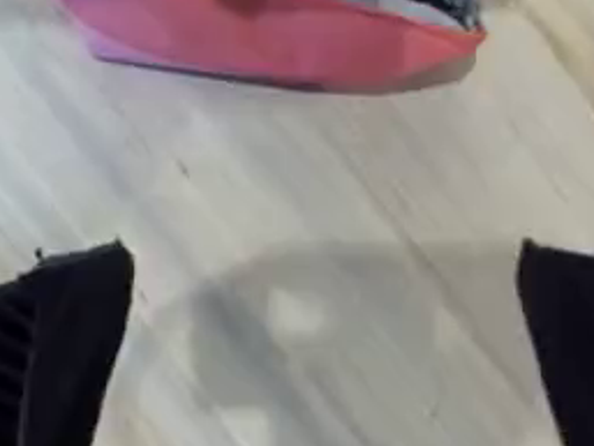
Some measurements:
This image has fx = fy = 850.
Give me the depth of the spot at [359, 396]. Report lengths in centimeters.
49.1
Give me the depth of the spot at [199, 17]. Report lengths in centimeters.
41.5
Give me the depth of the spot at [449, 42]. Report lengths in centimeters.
40.7
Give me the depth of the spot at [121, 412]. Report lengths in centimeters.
48.9
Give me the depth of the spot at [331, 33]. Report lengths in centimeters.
41.1
